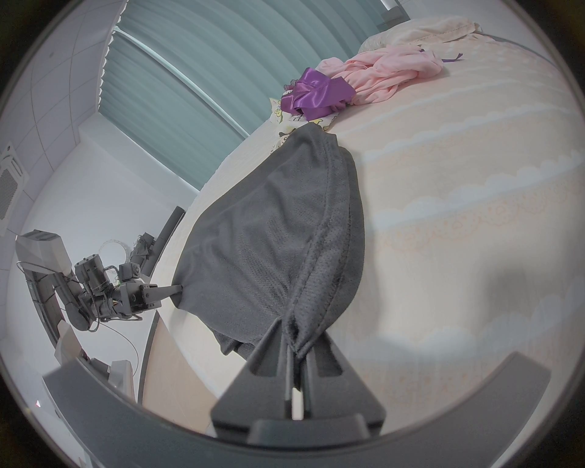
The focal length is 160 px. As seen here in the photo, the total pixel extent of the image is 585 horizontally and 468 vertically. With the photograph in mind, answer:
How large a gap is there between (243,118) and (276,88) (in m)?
0.486

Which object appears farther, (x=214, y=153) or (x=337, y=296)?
(x=214, y=153)

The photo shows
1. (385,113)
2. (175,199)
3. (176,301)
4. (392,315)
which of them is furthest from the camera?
(175,199)

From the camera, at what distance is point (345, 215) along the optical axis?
94 mm

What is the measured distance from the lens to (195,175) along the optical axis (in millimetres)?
2223

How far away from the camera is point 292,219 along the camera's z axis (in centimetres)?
12.2

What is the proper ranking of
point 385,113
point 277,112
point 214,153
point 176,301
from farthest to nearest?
point 214,153 > point 277,112 > point 176,301 > point 385,113

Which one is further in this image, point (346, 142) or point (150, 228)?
point (150, 228)

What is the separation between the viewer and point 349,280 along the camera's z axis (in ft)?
0.269

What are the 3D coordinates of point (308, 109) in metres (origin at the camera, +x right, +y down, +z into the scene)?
(0.026, -0.194, 0.207)

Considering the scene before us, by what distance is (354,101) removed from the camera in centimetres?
21.5

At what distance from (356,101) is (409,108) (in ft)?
0.383

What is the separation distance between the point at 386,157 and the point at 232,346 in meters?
0.209

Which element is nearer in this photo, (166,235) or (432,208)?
(432,208)

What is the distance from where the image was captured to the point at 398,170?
0.346ft

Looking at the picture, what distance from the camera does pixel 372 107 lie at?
0.604 feet

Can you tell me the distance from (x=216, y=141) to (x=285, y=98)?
6.424ft

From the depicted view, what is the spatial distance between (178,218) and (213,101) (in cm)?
179.5

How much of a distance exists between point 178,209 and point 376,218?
9.464 feet

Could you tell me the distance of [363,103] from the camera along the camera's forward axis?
0.205m

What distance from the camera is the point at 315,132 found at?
14.5 centimetres

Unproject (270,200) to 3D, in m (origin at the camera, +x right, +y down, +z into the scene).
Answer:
(-0.022, -0.033, 0.156)

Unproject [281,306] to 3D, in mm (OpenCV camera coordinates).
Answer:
(-7, 46, 95)
